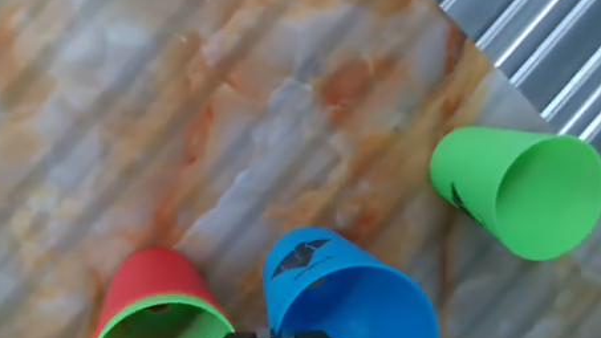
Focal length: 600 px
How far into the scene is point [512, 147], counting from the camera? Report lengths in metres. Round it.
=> about 0.34 metres
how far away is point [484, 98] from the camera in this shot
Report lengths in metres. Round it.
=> about 0.43 metres
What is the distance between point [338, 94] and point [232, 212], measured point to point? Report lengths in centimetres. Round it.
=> about 10 centimetres
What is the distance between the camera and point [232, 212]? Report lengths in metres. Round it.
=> about 0.39 metres
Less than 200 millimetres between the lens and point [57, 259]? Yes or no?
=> no
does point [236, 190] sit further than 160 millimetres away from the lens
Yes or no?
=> yes
